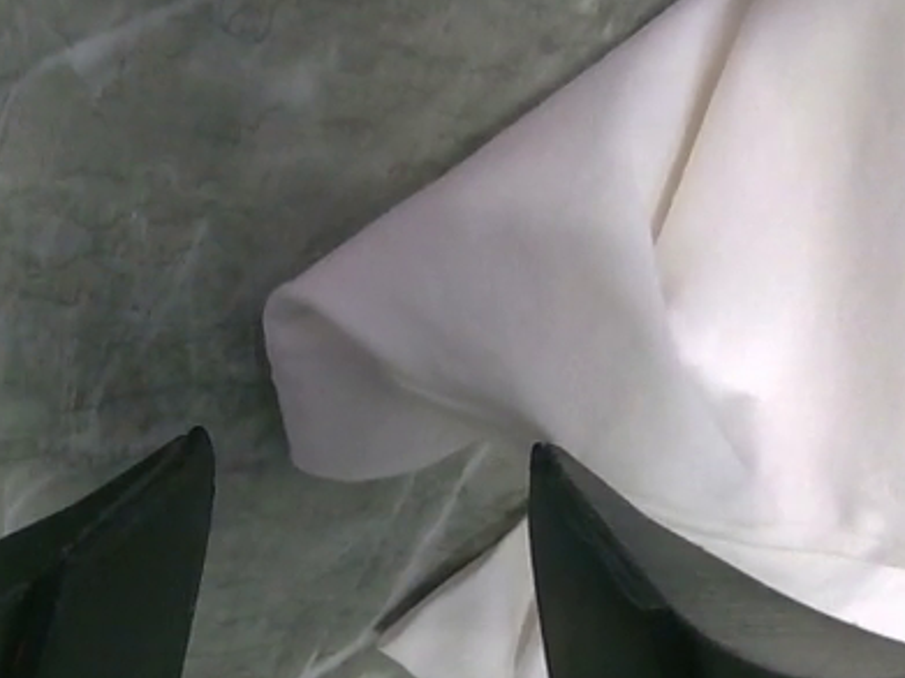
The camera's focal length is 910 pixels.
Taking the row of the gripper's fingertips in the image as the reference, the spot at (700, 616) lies below it.
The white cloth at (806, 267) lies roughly 8 cm from the fingertips.
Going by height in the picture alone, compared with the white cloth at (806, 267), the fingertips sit lower.
